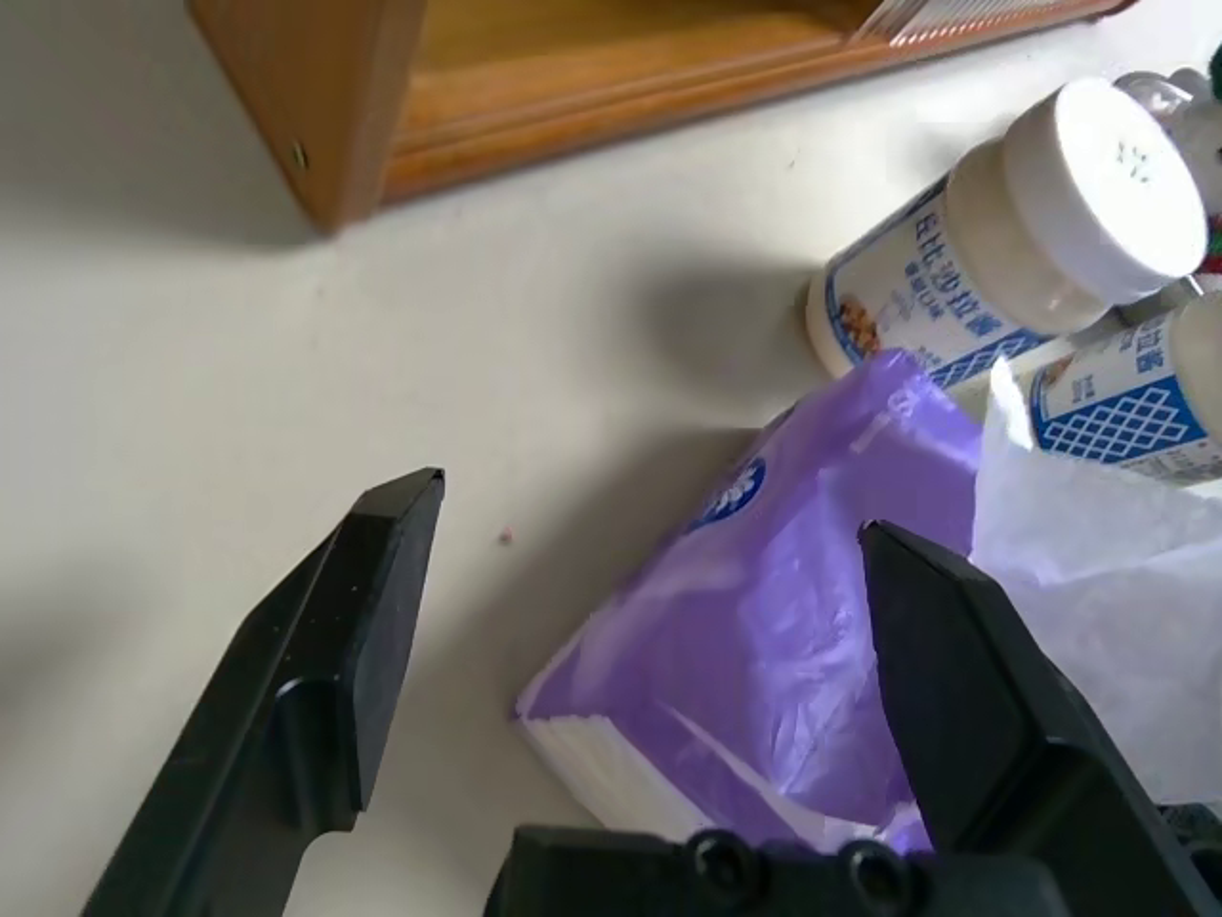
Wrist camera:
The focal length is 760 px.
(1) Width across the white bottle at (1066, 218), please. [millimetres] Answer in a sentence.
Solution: The true width of the white bottle at (1066, 218) is 49 mm.
